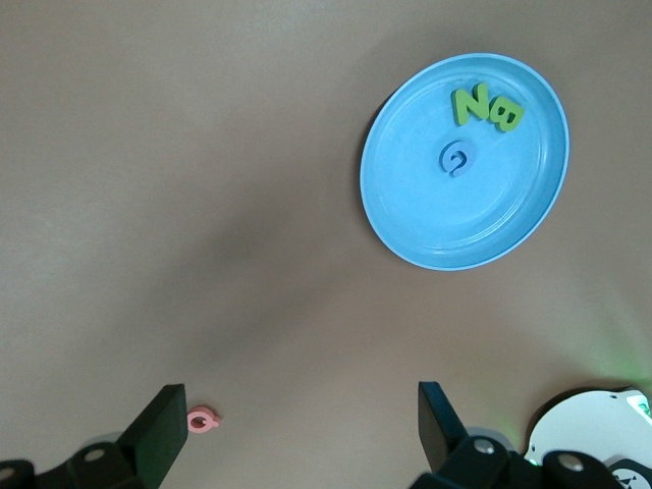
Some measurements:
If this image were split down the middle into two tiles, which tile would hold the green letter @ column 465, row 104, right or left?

right

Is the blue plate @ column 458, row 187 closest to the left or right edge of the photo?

right

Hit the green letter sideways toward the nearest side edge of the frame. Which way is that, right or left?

right

